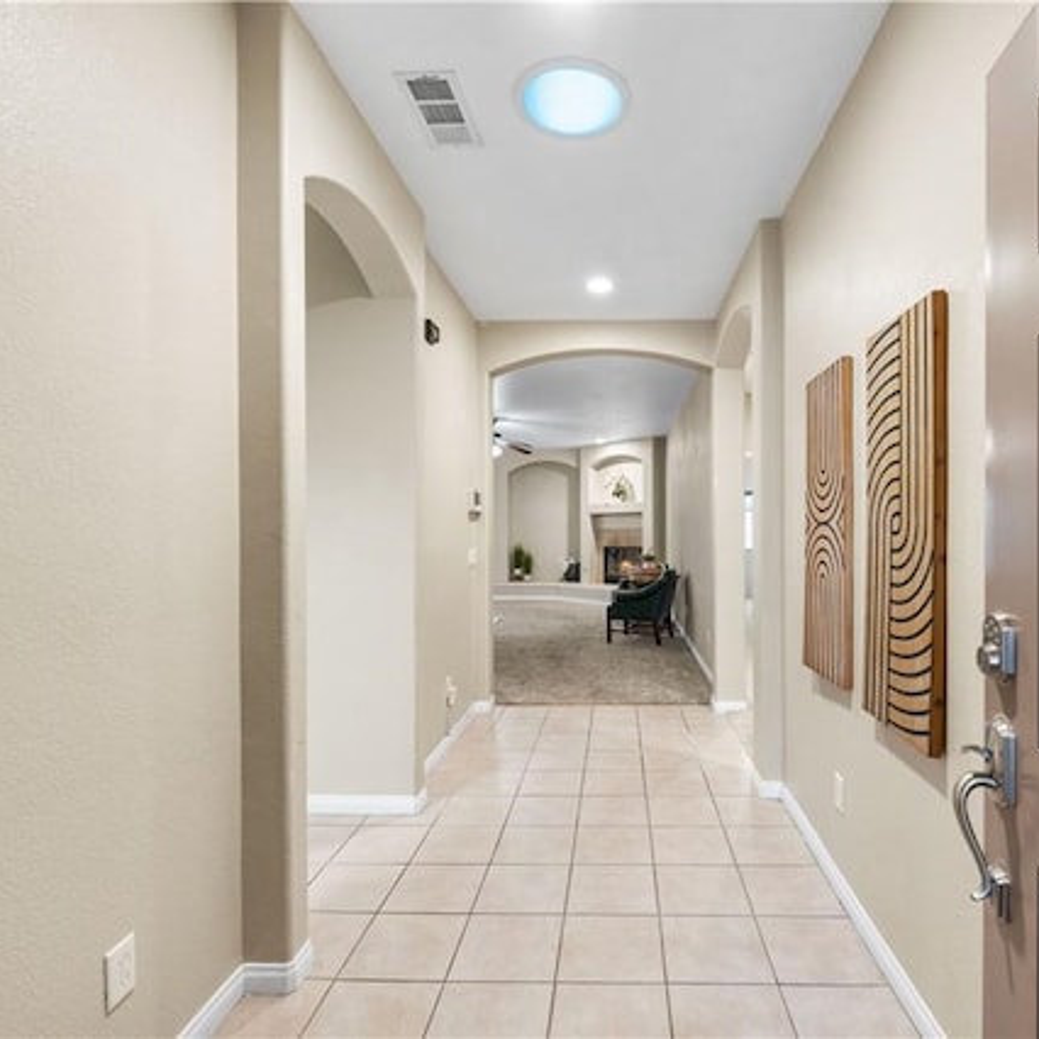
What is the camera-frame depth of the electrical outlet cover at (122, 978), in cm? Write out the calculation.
Edges: (130, 932), (106, 1013)
Real span across the view ~ 17.4 cm
Span in the image = sqrt((130 - 106)**2 + (1013 - 932)**2) = 84 px
Focal length ~ 660 px
Distance from the camera = focal length * real span / span in the image = 660 * 17.4 / 84 = 136.7 cm
